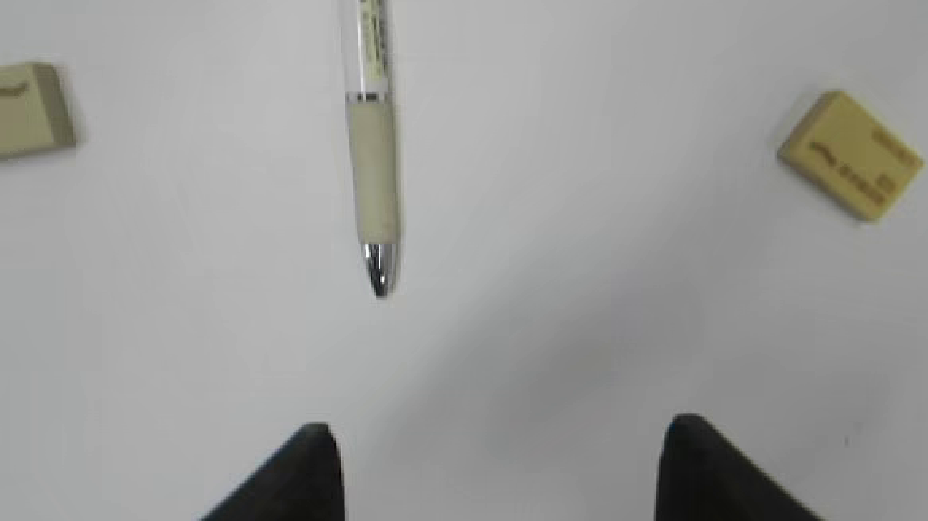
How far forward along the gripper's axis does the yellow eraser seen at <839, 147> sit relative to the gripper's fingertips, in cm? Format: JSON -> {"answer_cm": 11}
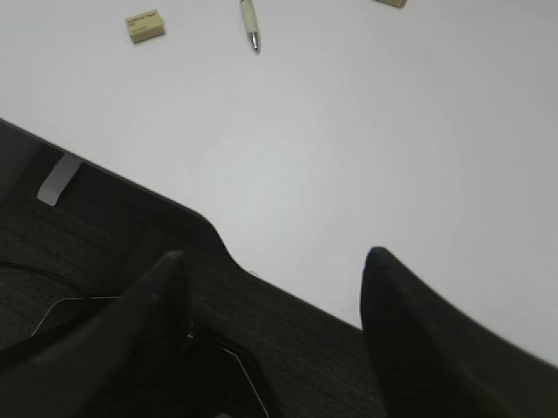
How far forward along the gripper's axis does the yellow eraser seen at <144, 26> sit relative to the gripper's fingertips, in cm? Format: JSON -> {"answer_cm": 32}
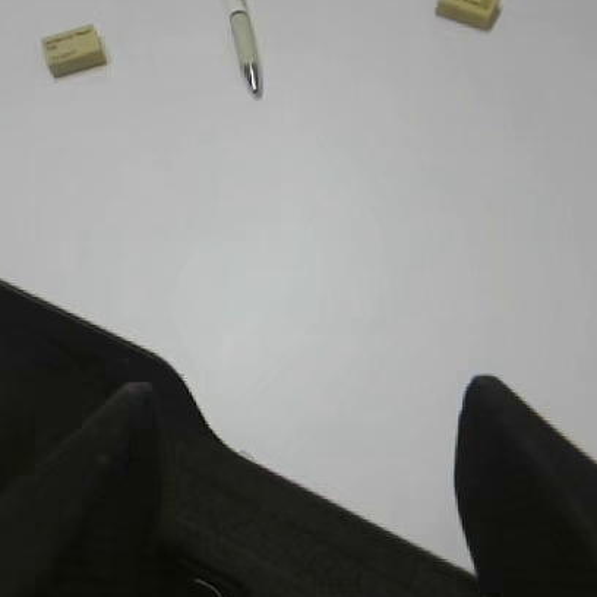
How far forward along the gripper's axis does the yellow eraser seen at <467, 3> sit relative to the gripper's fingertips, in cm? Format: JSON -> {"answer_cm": 34}
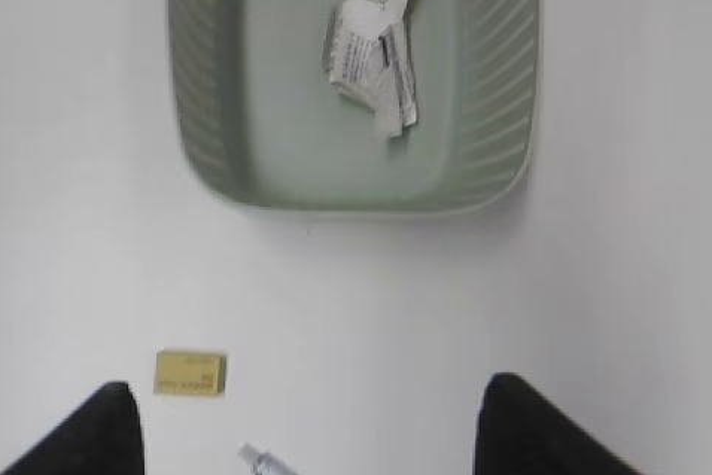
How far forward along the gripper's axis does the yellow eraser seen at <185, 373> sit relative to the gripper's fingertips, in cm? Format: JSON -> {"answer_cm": 22}
